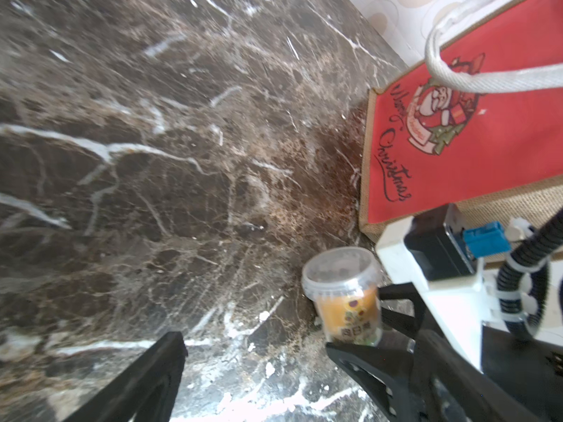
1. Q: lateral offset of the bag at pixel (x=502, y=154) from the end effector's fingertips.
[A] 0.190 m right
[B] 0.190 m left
[A]
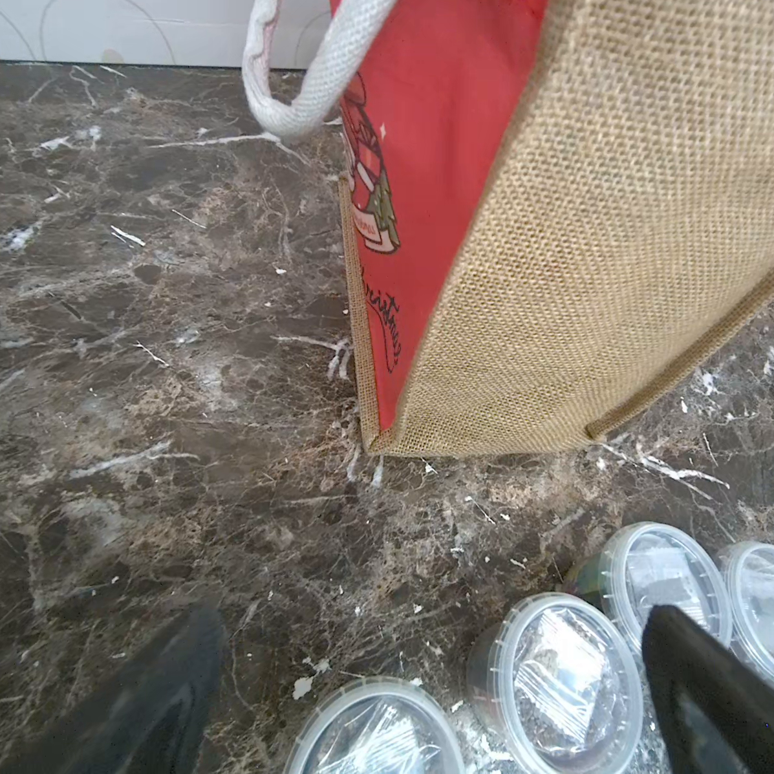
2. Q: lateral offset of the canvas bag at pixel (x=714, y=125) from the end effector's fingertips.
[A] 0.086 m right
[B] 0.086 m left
[A]
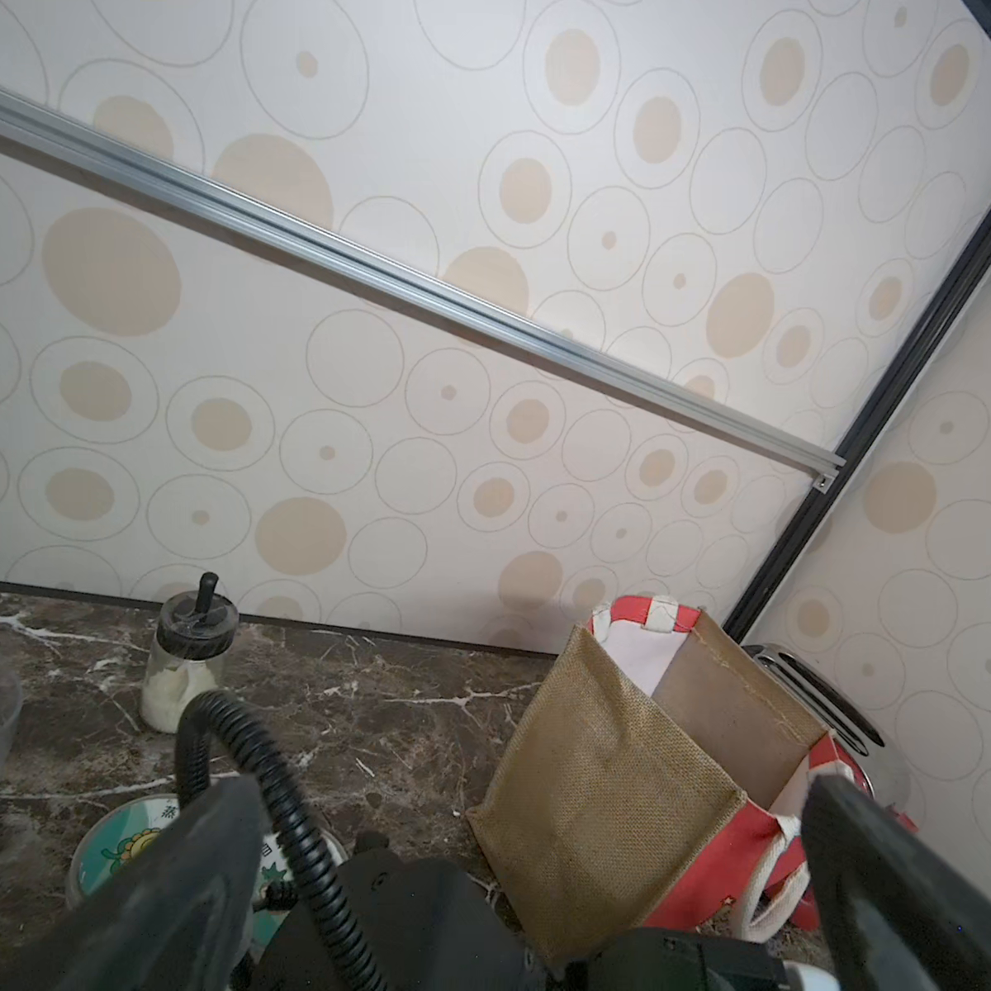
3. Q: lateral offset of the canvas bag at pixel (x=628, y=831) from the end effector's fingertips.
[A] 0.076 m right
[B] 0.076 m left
[A]
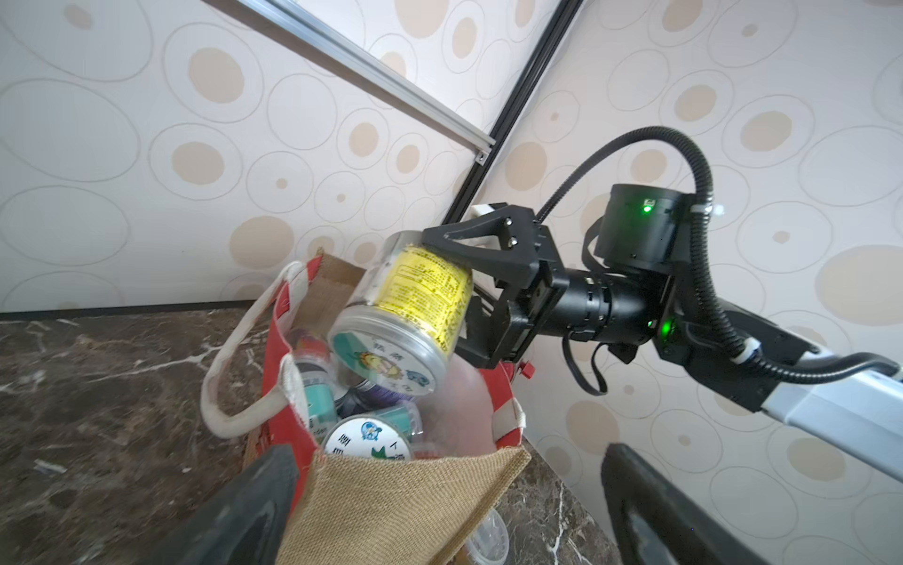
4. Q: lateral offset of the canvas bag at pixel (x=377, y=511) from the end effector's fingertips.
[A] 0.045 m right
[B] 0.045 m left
[B]
